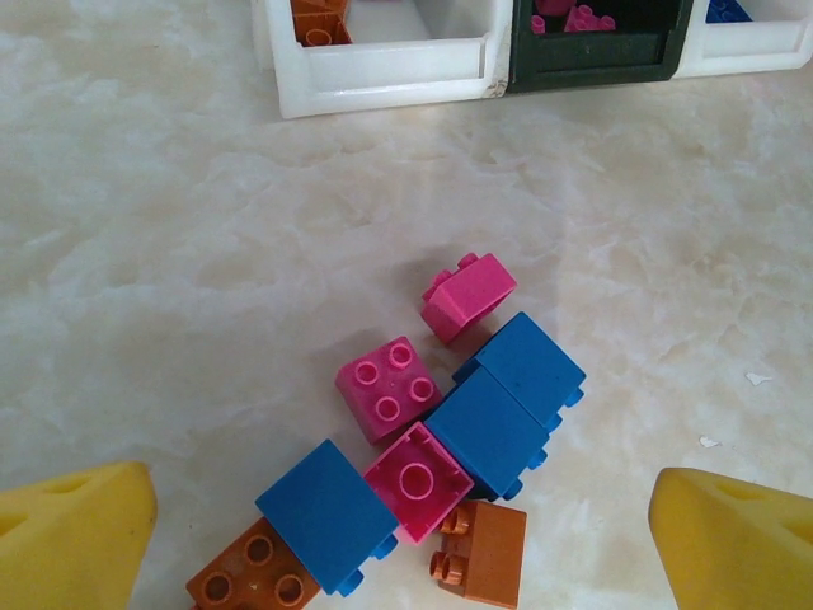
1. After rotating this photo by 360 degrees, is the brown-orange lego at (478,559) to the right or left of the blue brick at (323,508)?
right
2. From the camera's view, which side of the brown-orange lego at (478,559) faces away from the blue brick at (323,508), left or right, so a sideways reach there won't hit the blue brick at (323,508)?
right
